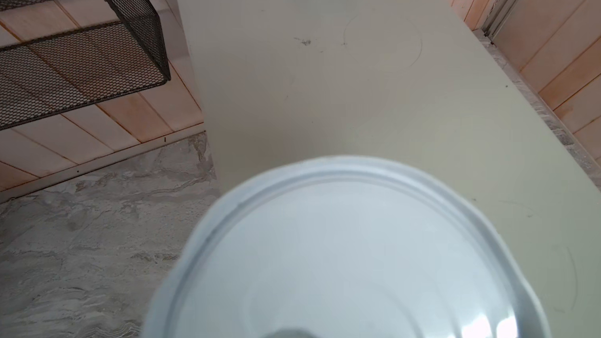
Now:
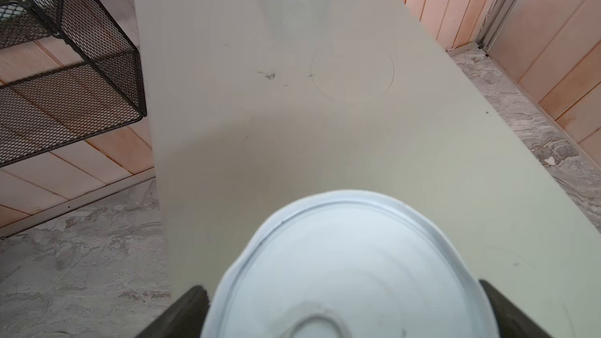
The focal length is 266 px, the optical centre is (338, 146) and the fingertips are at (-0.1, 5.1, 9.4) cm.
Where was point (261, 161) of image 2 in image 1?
[302, 120]
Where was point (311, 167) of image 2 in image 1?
[348, 129]
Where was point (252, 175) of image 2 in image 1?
[294, 132]
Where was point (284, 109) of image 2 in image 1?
[320, 74]
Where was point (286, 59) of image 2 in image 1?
[319, 28]
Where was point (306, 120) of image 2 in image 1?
[341, 86]
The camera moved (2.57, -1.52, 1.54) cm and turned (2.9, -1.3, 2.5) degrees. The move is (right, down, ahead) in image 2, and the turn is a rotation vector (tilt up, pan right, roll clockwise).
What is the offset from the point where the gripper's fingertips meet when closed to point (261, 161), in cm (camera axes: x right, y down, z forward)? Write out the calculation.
In image 1: (302, 120)
Lens distortion: small
With the camera's turn undone = (302, 120) rotated by (-2.9, 1.3, -2.5) degrees = (307, 135)
Disparity in x = 307 − 261 = 46 px
Pixels from centre = 307 − 338 = -31 px
Depth = (focal length × move right − pixels from centre × move ahead) ÷ disparity = (266 × 2.57 − (-31) × 1.54) ÷ 46 = (683.62 − (-47.74)) ÷ 46 = 731.36 ÷ 46 = 15.9 cm
Right of the camera = (x − centre x) × depth ÷ focal length = (261 − 338) × 15.9 ÷ 266 = -4.6 cm
Down from the camera = (y − centre y) × depth ÷ focal length = (161 − 146) × 15.9 ÷ 266 = 0.9 cm
From the fingertips = (right, down, depth) − fingertips = (-4.6, 0.9, 15.9) − (-0.1, 5.1, 9.4) = (-4.5, -4.2, 6.5) cm
Between the fingers? no
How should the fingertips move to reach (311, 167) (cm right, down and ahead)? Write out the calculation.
In image 1: (348, 129)
Lens distortion: small
With the camera's turn undone = (348, 129) rotated by (-2.9, 1.3, -2.5) degrees = (354, 142)
Disparity in x = 354 − 311 = 43 px
Pixels from centre = 354 − 338 = 16 px
Depth = (focal length × move right − pixels from centre × move ahead) ÷ disparity = (266 × 2.57 − 16 × 1.54) ÷ 43 = (683.62 − 24.64) ÷ 43 = 658.98 ÷ 43 = 15.3 cm
Right of the camera = (x − centre x) × depth ÷ focal length = (311 − 338) × 15.3 ÷ 266 = -1.6 cm
Down from the camera = (y − centre y) × depth ÷ focal length = (167 − 146) × 15.3 ÷ 266 = 1.2 cm
From the fingertips = (right, down, depth) − fingertips = (-1.6, 1.2, 15.3) − (-0.1, 5.1, 9.4) = (-1.5, -3.9, 5.9) cm
Between the fingers? no
